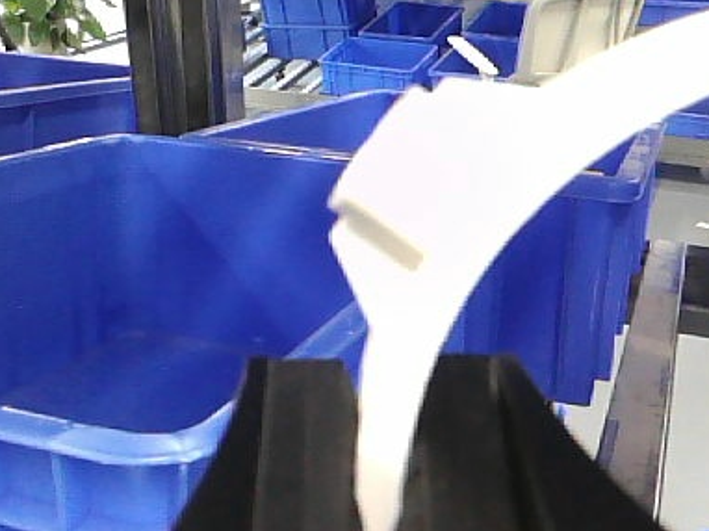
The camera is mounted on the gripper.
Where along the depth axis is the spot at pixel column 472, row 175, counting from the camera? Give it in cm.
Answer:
I'd say 10.4cm.
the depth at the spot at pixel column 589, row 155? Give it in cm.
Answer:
9.8cm from the camera.
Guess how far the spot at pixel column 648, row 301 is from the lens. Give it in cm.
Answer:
Looks like 82.3cm.
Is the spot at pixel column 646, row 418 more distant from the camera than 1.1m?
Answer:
nope
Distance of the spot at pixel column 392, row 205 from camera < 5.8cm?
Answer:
nope
